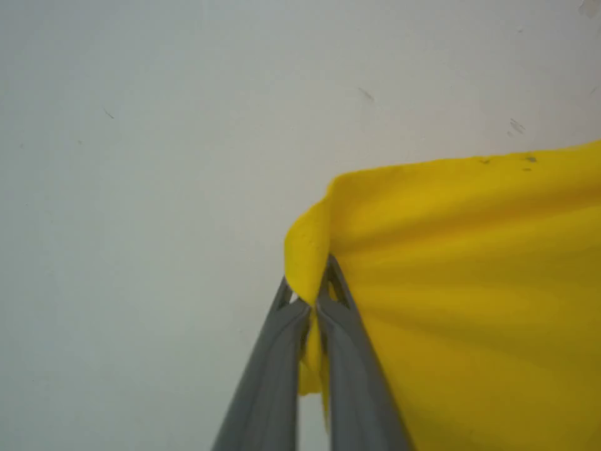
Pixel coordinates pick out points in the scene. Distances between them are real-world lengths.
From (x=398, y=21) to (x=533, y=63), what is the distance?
10.7 centimetres

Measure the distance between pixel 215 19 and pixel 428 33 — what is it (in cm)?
16.8

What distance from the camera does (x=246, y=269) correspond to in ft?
0.82

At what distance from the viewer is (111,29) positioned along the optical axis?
0.849 ft

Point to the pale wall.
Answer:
[113, 157]

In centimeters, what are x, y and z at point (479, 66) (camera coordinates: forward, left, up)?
(22.1, -13.4, 12.0)

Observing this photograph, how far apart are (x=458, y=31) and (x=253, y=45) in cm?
15.7

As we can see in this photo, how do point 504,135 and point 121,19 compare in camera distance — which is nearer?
point 504,135

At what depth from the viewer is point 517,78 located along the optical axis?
0.717ft

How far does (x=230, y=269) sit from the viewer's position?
0.25 meters

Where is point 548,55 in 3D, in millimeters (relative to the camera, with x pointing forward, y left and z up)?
(218, -189, 131)

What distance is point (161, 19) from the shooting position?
25.6 cm

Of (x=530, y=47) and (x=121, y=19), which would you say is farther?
(x=121, y=19)

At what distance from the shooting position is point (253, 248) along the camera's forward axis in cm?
24.9

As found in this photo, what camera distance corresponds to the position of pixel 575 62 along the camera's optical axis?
216 millimetres

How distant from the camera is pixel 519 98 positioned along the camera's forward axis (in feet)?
0.72

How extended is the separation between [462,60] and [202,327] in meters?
0.29

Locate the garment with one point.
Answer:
(519, 294)
